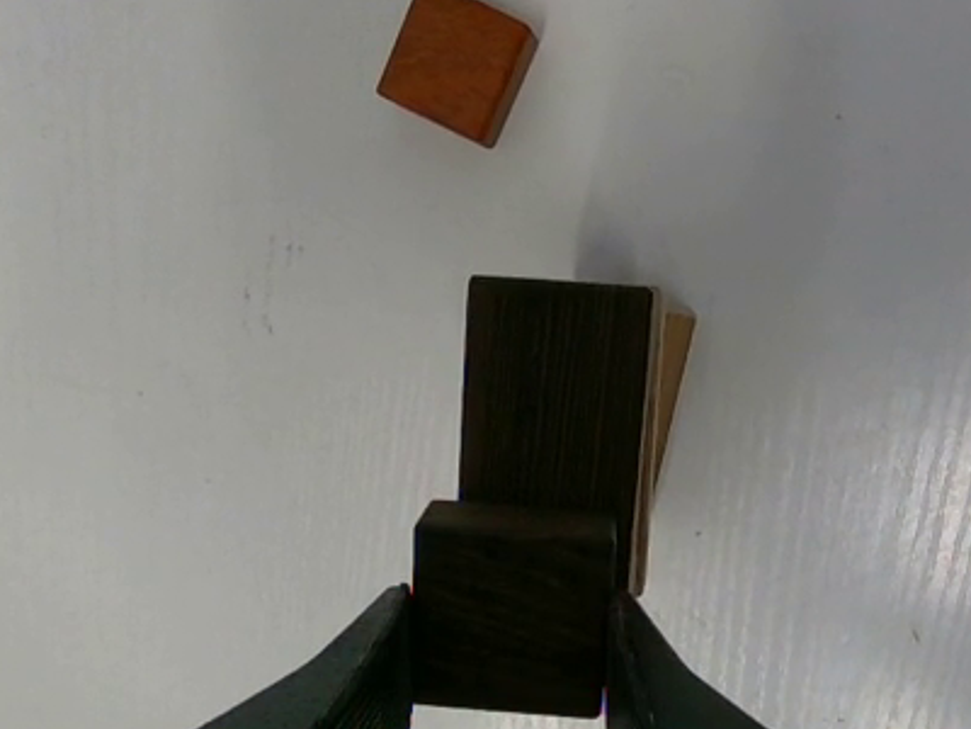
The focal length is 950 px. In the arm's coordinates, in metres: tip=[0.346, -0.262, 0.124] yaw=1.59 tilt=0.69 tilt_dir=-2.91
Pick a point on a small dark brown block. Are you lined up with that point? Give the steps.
Small dark brown block: pixel (510, 584)
Going straight down, the gripper lands at: (509, 607)
Gap right in the image ~ 0.002 m
Gap up in the image ~ 0.006 m
Image right, in the arm's axes = (cos(yaw), sin(yaw)) = (cos(1.59), sin(1.59)) = (-0.019, 1.000)
Image up, in the arm's axes = (-sin(yaw), cos(yaw)) = (-1.000, -0.019)
Move = gap right * image right + gap up * image up = 0.002 * (-0.019, 1.000) + 0.006 * (-1.000, -0.019) = (-0.006, 0.002) m
New position = tip + move = (0.346, -0.262) + (-0.006, 0.002) = (0.340, -0.260) m
Distance to move = sqrt((-0.006)**2 + 0.002**2) = 0.006 m
Lined up (within 0.02 m)? 0.006 < 0.02, so yes
